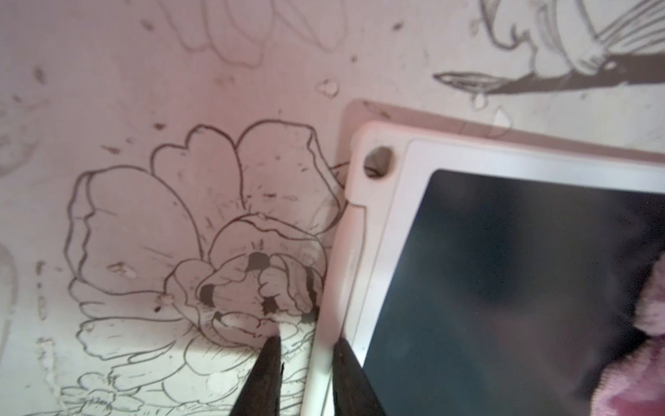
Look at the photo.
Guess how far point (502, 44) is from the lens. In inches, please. Approx. 2.6 in.
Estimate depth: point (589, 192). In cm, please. Approx. 9.1 cm.
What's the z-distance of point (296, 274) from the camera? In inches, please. Approx. 3.3 in.
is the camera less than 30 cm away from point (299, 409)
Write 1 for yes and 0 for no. 1
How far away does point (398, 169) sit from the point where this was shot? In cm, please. Approx. 7.2 cm.
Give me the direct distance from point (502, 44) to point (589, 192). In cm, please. Approx. 5.7 cm.
